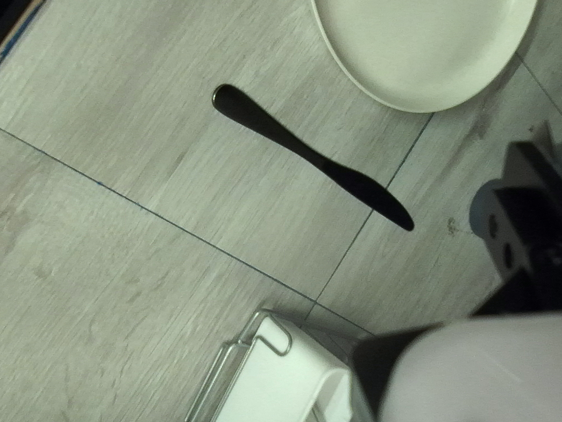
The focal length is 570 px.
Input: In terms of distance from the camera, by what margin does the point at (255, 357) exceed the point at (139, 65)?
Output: 8.6 cm
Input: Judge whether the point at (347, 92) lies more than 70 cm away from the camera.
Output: no
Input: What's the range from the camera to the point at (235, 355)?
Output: 48.1 cm
